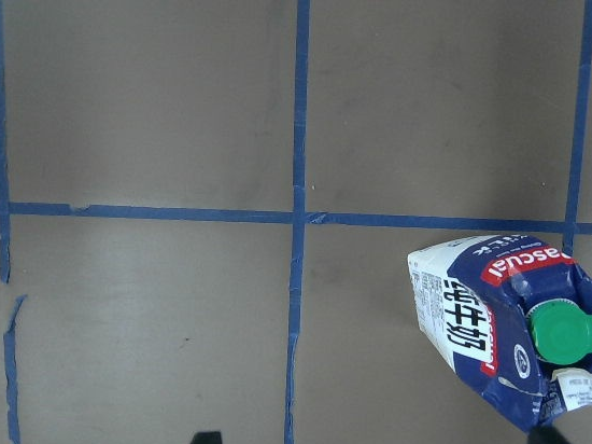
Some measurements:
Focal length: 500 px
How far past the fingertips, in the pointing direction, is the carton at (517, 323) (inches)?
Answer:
4.0 in
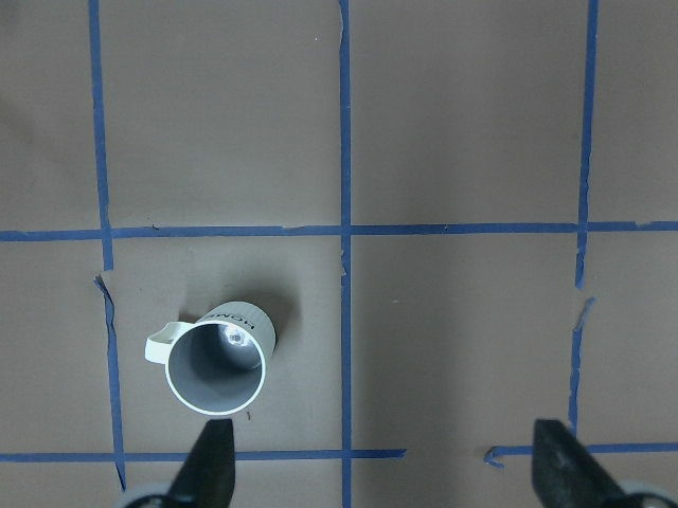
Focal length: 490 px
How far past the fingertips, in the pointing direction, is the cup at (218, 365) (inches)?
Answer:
13.1 in
